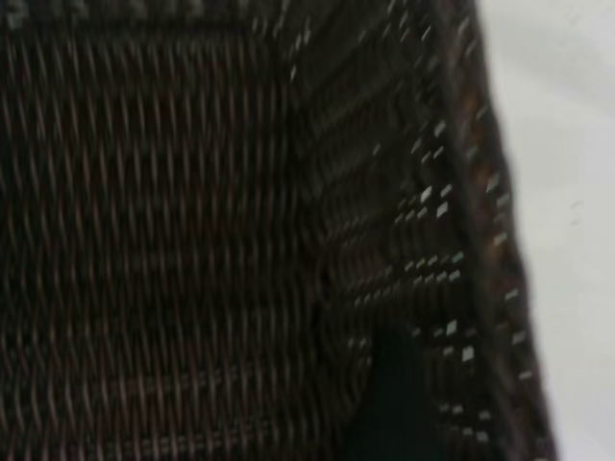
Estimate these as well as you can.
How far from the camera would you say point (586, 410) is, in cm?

I'd estimate 28.5 cm.

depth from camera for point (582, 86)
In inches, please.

Roughly 12.6 in.

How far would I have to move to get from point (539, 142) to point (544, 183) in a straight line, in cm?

Just about 2.2 cm.

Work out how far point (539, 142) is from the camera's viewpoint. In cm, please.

I'd say 31.0 cm.

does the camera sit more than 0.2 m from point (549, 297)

Yes

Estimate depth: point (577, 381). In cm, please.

I'd say 28.7 cm.

